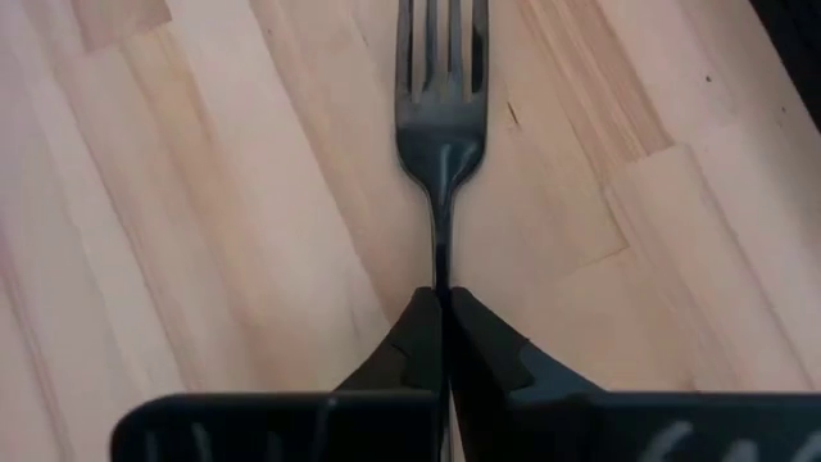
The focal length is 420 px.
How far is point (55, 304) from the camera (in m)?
0.111
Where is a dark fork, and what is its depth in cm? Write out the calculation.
Location: (440, 117)
Edge pixels: (399, 153), (482, 153)
Span in the image = 482 - 399 = 83 px
Actual span: about 2.1 cm
Depth = focal length * actual span / span in the image = 420 * 2.1 / 83 = 10.6 cm
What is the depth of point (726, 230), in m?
0.109
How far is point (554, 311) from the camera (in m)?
0.109
